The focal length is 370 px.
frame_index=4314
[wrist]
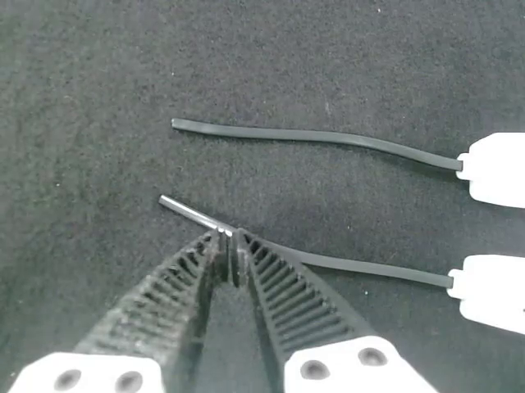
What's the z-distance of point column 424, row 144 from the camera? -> 175 millimetres
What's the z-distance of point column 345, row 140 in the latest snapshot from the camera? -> 173 millimetres
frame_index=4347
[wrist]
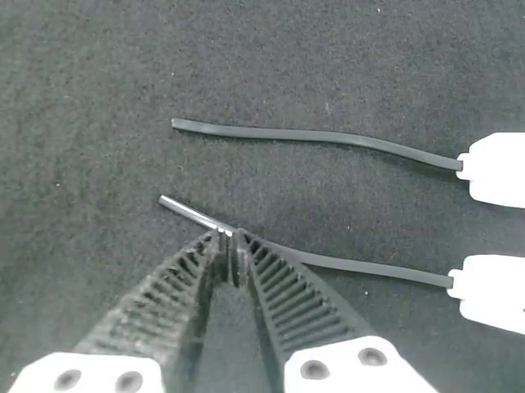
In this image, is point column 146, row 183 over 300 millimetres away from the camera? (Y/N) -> N
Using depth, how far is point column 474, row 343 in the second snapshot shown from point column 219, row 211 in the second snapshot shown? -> 122 millimetres
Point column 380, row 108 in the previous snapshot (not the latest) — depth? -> 178 millimetres
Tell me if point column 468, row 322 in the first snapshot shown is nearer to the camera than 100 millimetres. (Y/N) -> N
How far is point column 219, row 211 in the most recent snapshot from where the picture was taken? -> 165 millimetres
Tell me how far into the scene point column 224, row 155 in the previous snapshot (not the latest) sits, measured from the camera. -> 171 millimetres
